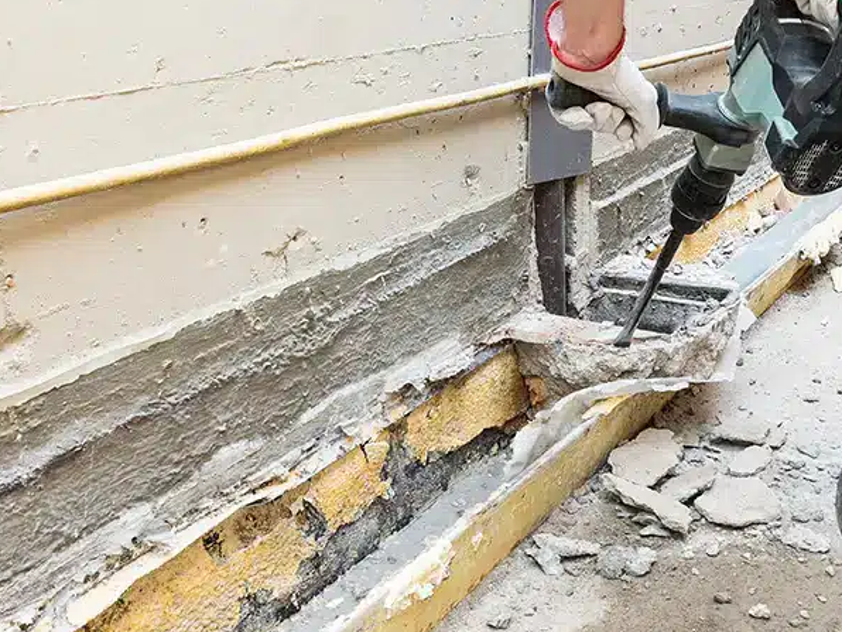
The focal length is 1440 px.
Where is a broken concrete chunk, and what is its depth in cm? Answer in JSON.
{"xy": [739, 502], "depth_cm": 167.6}
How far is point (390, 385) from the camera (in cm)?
157.2
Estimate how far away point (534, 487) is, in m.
1.582
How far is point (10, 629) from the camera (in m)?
1.191
